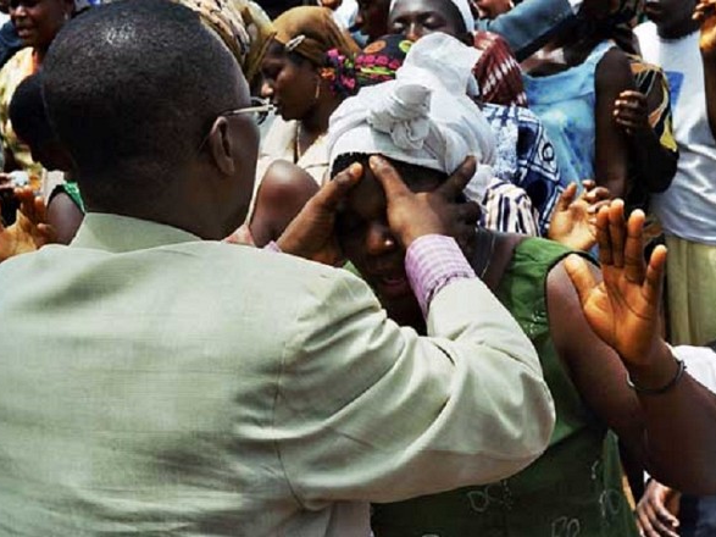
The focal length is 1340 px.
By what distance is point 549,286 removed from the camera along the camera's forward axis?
7.06ft

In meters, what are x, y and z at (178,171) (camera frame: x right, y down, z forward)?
(-0.22, -0.12, 1.63)

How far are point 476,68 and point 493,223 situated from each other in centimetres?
97

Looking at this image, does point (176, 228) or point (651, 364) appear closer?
point (176, 228)

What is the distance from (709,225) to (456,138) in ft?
10.1

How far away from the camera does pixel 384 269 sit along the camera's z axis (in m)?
2.15

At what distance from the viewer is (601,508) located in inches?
85.7

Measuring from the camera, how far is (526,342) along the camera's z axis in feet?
5.60

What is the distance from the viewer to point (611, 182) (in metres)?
4.62

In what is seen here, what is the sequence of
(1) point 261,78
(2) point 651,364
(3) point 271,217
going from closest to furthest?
(2) point 651,364
(3) point 271,217
(1) point 261,78

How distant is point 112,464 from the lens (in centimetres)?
152

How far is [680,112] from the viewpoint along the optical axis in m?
5.05

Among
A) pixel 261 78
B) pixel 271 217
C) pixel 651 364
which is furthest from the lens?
pixel 261 78

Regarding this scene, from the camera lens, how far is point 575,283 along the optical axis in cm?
200

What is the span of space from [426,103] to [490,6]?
3.76 m

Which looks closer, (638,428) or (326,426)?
(326,426)

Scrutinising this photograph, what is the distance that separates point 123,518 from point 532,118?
8.44ft

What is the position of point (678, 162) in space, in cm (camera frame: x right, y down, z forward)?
(120, -39, 502)

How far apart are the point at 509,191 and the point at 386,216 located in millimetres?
1146

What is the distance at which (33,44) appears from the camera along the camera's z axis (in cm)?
534

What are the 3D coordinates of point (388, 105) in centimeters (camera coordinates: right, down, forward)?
(5, -26, 211)

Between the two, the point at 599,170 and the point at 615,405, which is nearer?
the point at 615,405

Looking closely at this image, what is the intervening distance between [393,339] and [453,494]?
0.61 m
